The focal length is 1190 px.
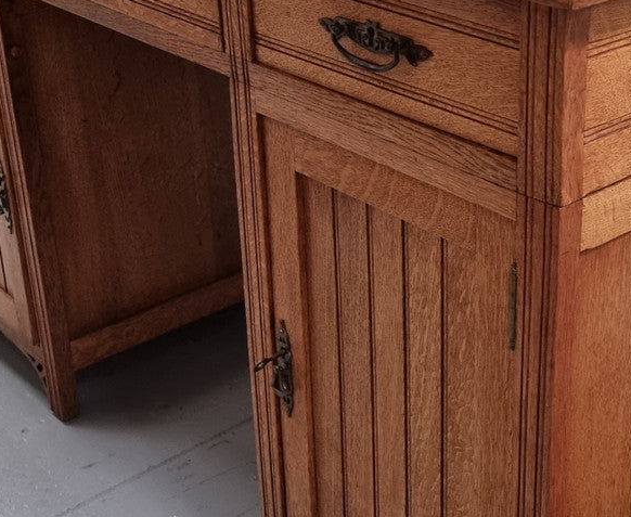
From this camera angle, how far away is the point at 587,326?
1144mm

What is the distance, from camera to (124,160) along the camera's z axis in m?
2.23

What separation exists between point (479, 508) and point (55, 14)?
1.15 m

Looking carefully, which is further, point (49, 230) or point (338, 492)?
point (49, 230)

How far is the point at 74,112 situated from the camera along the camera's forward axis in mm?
2115

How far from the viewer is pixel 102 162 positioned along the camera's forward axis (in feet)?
7.19

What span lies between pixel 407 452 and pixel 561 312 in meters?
0.37

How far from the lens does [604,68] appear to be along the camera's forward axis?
1017mm

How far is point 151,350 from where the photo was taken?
2483mm

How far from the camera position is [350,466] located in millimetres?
1511

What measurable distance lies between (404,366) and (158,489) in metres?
0.83

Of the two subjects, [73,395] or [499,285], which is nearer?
[499,285]

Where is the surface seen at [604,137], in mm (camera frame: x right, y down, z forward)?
(259, -109, 1050)

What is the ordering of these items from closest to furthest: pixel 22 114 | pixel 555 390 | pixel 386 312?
pixel 555 390
pixel 386 312
pixel 22 114

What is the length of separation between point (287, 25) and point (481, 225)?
1.05 ft

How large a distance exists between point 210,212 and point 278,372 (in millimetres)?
915

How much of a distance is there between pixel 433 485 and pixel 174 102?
113 centimetres

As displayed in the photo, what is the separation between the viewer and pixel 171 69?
7.38ft

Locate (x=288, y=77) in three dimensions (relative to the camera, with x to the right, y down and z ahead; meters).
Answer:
(-0.03, -0.20, 1.32)

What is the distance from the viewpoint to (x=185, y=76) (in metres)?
2.27

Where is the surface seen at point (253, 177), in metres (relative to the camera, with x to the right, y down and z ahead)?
(-0.07, -0.10, 1.45)

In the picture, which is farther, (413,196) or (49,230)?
(49,230)

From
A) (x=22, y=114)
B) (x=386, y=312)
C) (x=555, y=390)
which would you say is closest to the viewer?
(x=555, y=390)
